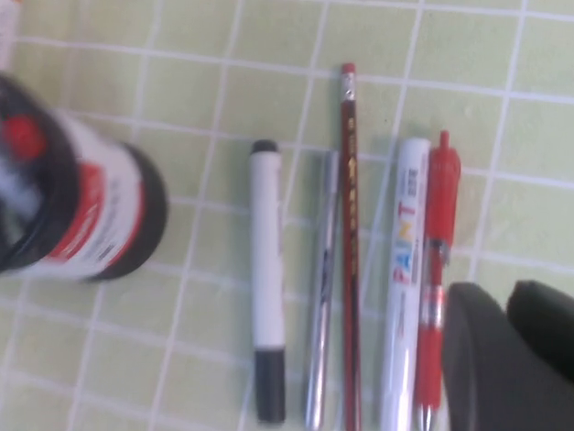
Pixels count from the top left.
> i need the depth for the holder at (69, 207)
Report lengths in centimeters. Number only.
22.7
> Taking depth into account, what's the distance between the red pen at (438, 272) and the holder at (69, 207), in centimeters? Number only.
16.8
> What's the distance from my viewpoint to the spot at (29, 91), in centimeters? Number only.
34.3
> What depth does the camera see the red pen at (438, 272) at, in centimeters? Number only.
26.3
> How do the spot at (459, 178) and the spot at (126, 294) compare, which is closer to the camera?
spot at (459, 178)
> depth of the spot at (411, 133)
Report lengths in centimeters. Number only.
28.3
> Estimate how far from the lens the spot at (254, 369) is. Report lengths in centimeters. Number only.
28.9
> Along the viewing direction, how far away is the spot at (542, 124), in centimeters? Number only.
26.8
